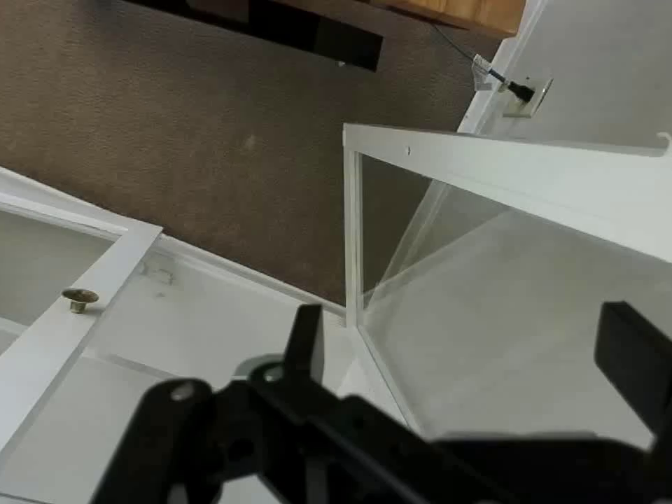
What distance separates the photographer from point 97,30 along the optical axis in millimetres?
1082

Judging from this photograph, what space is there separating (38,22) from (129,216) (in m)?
0.419

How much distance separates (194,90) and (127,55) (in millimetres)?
145

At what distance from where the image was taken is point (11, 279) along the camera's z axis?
1.080 metres

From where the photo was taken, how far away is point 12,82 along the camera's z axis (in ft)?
3.576

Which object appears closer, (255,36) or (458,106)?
(255,36)

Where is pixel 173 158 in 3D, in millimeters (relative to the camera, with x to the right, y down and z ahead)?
(-364, -210, 1179)

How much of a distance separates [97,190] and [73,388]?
59.2 cm

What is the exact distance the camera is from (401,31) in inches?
45.99

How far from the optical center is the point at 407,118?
1.231 m

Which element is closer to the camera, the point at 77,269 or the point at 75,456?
the point at 75,456

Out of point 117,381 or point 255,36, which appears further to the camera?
point 255,36

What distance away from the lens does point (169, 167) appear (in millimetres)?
1184

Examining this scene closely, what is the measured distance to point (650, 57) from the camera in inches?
26.78

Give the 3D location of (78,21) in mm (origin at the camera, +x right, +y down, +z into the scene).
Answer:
(-517, -465, 1072)

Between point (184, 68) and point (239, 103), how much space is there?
5.11 inches

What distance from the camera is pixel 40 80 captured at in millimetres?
1096
